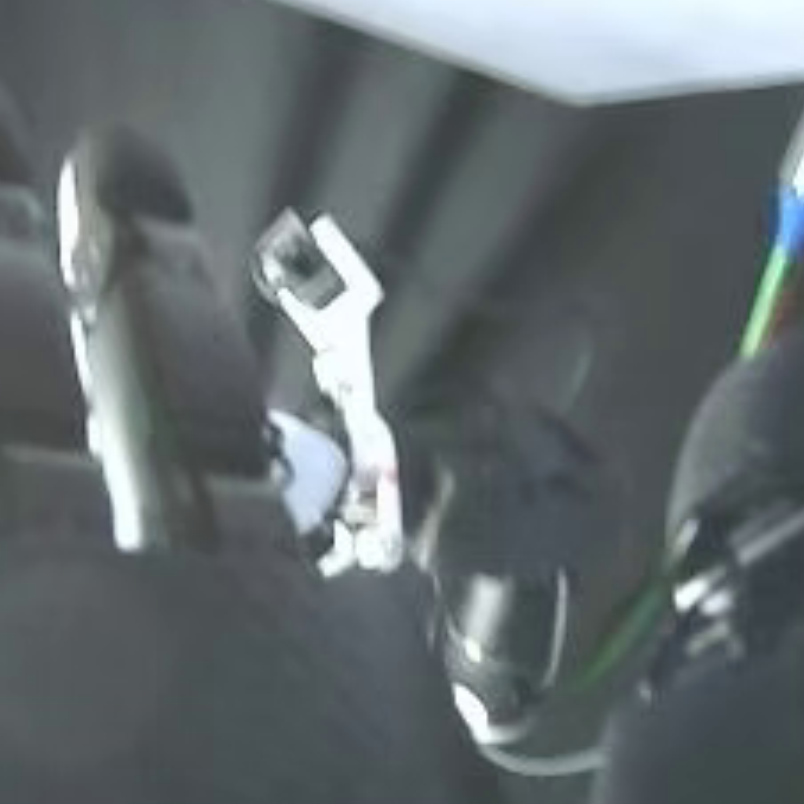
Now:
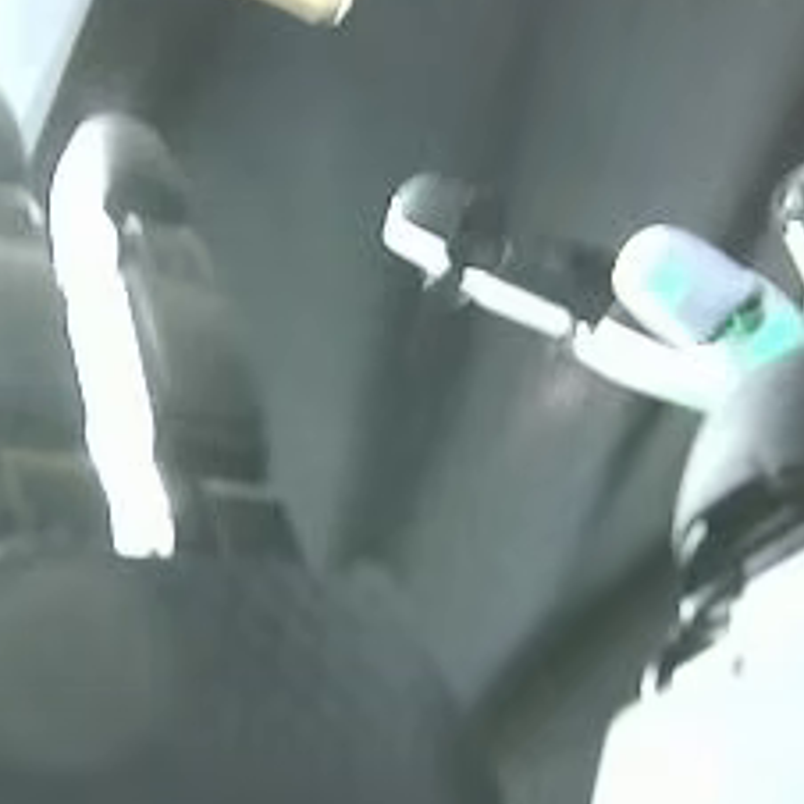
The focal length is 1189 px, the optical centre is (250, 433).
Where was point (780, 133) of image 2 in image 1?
[286, 143]
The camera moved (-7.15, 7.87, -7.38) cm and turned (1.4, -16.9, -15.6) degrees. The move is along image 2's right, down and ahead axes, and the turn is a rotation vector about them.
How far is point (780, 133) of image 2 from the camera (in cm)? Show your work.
In image 1: (286, 143)
Lens distortion: small
With the camera's turn undone = (286, 143) rotated by (-1.4, 16.9, 15.6) degrees = (725, 227)
Parallax in y = 227 - 133 = 94 px
Pixels from centre = 227 - 433 = -206 px
Depth = (focal length × move down - pixels from centre × move ahead) / parallax = (1189 × 7.87 - (-206) × (-7.38)) / 94 = (9357.43 - 1520.28) / 94 = 7837.15 / 94 = 83.4 cm
